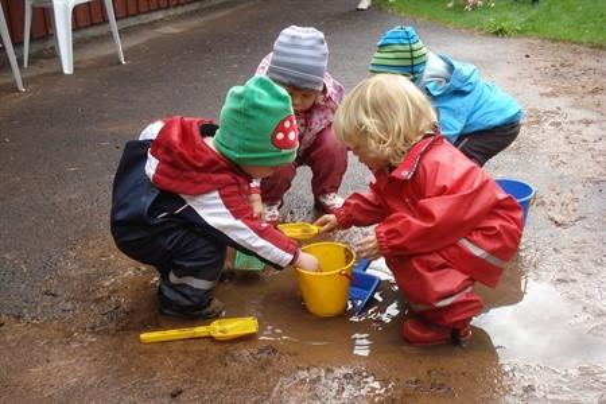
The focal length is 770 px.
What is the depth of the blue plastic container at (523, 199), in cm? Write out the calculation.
Edge pixels: (497, 178), (526, 220)
True size: about 22.5 cm
Size in pixels = sqrt((526 - 497)^2 + (220 - 178)^2) = 51 px
Distance = focal length * true size / size in pixels = 770 * 22.5 / 51 = 339.7 cm
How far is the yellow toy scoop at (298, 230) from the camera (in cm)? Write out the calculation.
Edge pixels: (277, 227), (319, 228)
True size: about 16.7 cm
Size in pixels = sqrt((319 - 277)^2 + (228 - 227)^2) = 42 px
Distance = focal length * true size / size in pixels = 770 * 16.7 / 42 = 306.2 cm
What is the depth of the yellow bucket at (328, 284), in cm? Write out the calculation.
Edge pixels: (325, 241), (325, 317)
True size: about 26.3 cm
Size in pixels = 317 - 241 = 76 px
Distance = focal length * true size / size in pixels = 770 * 26.3 / 76 = 266.5 cm
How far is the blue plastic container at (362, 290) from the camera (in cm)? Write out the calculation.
Edge pixels: (366, 259), (358, 314)
True size: about 21.2 cm
Size in pixels = sqrt((366 - 358)^2 + (314 - 259)^2) = 56 px
Distance = focal length * true size / size in pixels = 770 * 21.2 / 56 = 291.5 cm
